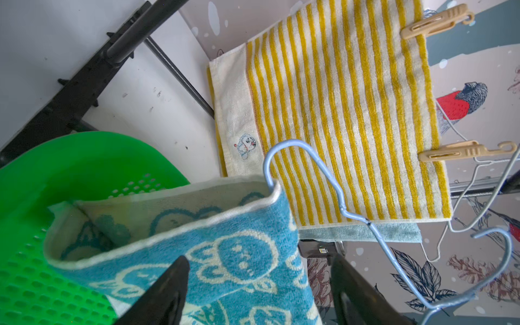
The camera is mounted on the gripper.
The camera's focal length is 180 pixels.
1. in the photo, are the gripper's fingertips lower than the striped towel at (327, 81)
yes
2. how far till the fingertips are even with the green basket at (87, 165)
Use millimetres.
69 millimetres
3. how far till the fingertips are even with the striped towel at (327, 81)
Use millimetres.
229 millimetres
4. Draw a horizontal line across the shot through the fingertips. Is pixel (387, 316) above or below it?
below
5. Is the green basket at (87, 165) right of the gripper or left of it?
left
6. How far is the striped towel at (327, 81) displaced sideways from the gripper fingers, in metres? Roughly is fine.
right: 0.10 metres
